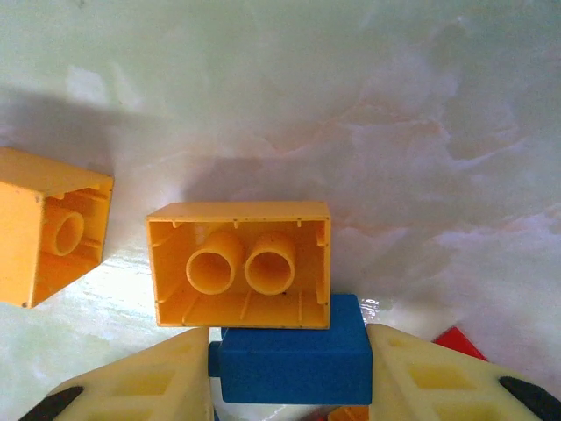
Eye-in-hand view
Prompt: Estimate how far from the lens the blue brick @ x=289, y=364 is. Use a full sentence.
Response: The distance from the camera to the blue brick @ x=289, y=364 is 84mm.

Prompt: What's the camera depth reading for the upturned orange-yellow brick @ x=238, y=263? Use a full sentence.
Response: The distance between the lens and the upturned orange-yellow brick @ x=238, y=263 is 97mm.

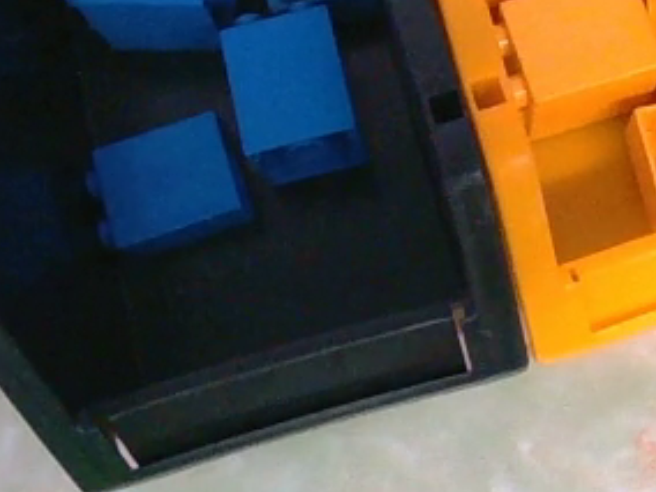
Prompt: Estimate how far from the lens the spot at x=537, y=312 is. Use a full sentence.
Response: The distance from the camera to the spot at x=537, y=312 is 218mm.

Prompt: What's the camera depth reading for the spot at x=162, y=312? Use a full sentence.
Response: The distance between the lens and the spot at x=162, y=312 is 279mm.

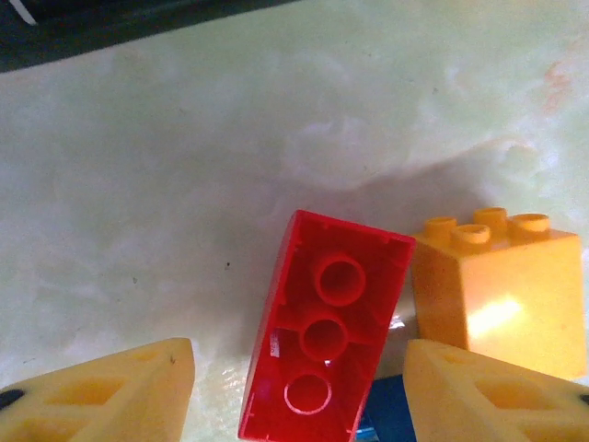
Prompt: Estimate how far from the lens the upturned red lego @ x=327, y=322 is. Use a full sentence.
Response: The distance from the camera to the upturned red lego @ x=327, y=322 is 99mm.

Prompt: What's the camera depth reading for the orange lego @ x=496, y=286? Use a full sentence.
Response: The distance between the lens and the orange lego @ x=496, y=286 is 88mm.

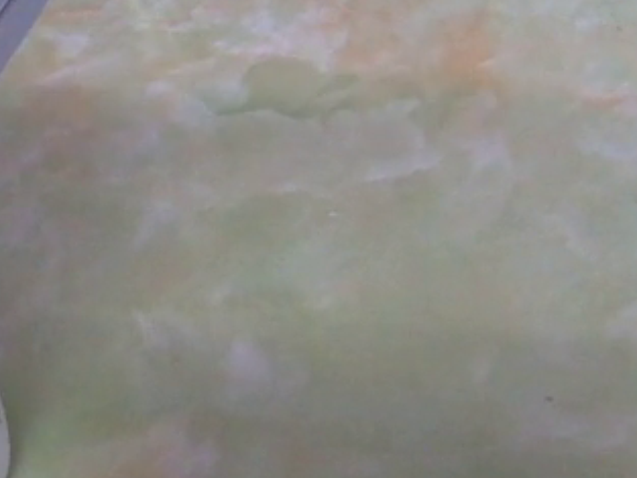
Prompt: Estimate how far from the lens the spot at x=169, y=9 is. Use a full sentence.
Response: The distance from the camera to the spot at x=169, y=9 is 297mm.

Prompt: What's the camera depth reading for the spot at x=440, y=450? Use a full sentence.
Response: The distance between the lens and the spot at x=440, y=450 is 174mm.

